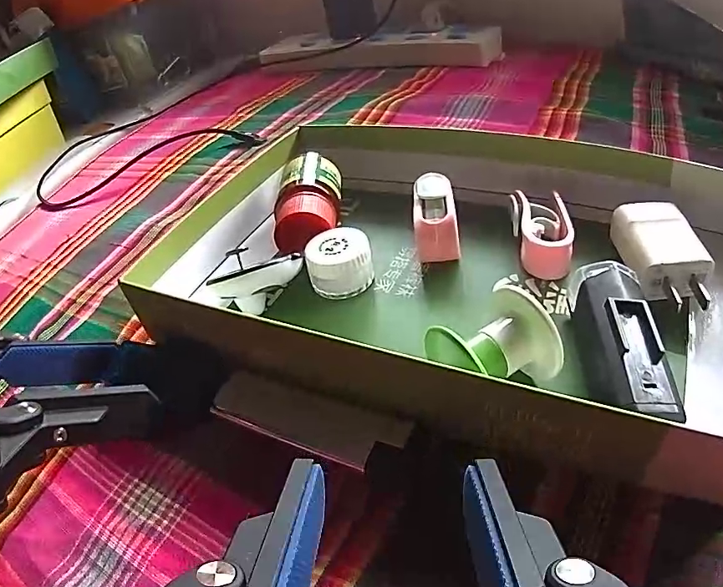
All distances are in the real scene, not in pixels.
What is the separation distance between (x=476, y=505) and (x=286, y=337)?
84 millimetres

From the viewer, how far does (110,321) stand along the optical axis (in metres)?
0.241

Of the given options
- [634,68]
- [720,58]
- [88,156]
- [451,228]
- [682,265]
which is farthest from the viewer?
[88,156]

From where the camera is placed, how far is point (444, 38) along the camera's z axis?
44.6 centimetres

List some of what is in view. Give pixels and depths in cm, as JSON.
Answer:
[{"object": "white charger", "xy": [660, 246], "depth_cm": 17.5}, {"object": "green box", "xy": [476, 409], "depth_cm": 13.9}, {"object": "green spool", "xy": [501, 338], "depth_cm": 15.1}]

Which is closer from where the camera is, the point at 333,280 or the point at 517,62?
the point at 333,280

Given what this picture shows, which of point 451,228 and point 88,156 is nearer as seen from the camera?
point 451,228

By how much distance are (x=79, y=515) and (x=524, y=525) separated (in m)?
0.159

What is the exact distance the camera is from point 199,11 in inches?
24.23

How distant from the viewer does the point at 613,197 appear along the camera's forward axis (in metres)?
0.221

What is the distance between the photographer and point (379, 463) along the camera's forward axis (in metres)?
0.151

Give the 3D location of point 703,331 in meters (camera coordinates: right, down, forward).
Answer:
(0.131, 0.011, 0.166)

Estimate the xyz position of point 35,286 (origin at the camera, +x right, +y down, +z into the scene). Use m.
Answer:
(-0.217, -0.010, 0.293)

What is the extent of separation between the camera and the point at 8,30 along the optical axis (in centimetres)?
62.1

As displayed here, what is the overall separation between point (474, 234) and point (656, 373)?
0.380 ft

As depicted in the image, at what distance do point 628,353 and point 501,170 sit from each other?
0.131 m

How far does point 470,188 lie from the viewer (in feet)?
0.846

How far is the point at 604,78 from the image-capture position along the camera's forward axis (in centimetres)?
38.9
